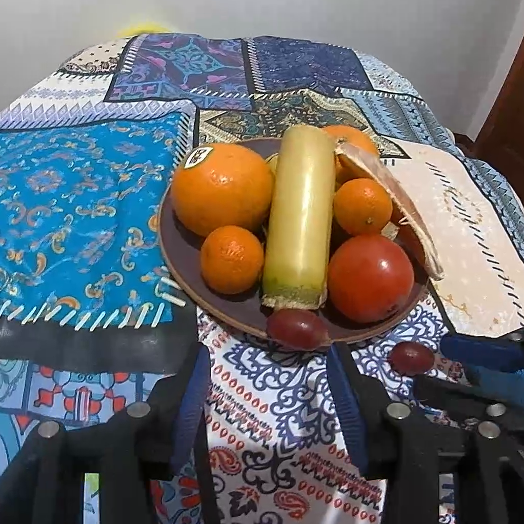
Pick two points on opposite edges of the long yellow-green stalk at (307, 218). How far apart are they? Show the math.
True size ≈ 3.5 cm
Edges: (269, 215), (331, 220)
Size in pixels = √((331 - 269)² + (220 - 215)²) = 62 px
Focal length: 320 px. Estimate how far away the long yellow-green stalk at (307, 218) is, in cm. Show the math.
Distance from the camera = focal length · true size / size in pixels = 320 · 3.5 / 62 = 18.1 cm
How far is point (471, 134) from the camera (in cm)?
178.7
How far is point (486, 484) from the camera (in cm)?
4.4
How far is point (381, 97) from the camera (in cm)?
44.9
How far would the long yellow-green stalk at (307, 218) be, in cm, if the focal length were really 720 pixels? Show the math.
Distance from the camera = focal length · true size / size in pixels = 720 · 3.5 / 62 = 40.6 cm
